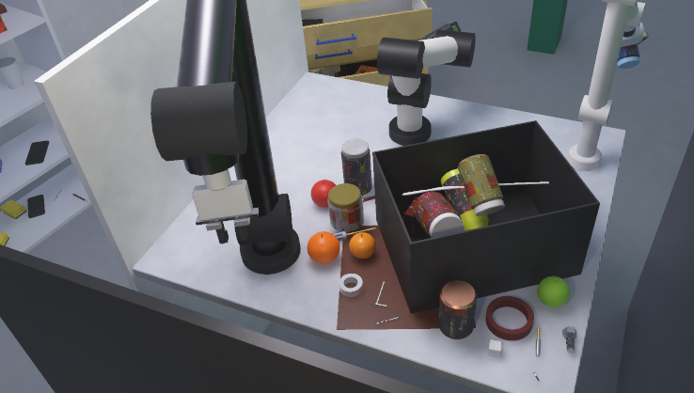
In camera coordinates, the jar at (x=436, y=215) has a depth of 1.33m.
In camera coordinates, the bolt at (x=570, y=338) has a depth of 1.27m.
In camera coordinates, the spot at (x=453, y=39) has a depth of 1.69m.
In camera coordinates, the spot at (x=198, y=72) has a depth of 0.95m.
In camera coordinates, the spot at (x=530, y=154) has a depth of 1.54m.
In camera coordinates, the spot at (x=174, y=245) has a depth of 1.58m.
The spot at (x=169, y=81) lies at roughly 1.50m from the camera.
